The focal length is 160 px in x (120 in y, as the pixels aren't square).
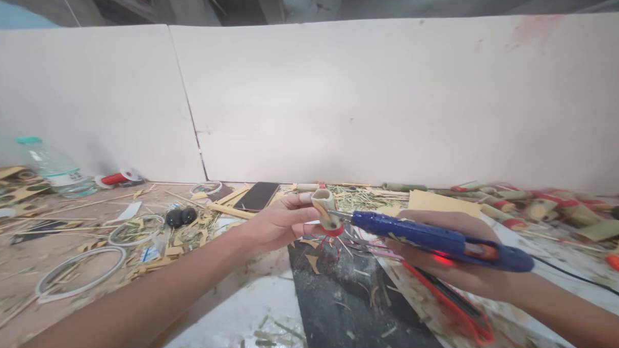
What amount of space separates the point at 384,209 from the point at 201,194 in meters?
0.480

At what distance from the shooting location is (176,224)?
30.9cm

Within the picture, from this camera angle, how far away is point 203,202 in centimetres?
39.7

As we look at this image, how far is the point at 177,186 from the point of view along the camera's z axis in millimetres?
459

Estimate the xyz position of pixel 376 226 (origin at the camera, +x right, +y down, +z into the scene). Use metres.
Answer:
(0.054, 0.058, 0.141)

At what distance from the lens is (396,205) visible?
0.438m

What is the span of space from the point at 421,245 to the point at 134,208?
0.555 metres

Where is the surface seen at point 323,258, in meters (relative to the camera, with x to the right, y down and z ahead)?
(0.021, 0.185, 0.273)

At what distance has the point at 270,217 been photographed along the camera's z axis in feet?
0.614

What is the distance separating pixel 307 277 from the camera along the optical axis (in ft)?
0.796

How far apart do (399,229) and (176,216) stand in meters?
0.402

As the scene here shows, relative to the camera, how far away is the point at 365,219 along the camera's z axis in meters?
0.145

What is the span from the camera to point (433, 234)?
12.9cm

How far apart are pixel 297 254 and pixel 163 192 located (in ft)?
1.445

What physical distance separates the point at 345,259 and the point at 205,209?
327mm

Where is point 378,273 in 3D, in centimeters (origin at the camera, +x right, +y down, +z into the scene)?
(10.3, 20.0, 26.0)

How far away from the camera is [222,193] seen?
433mm
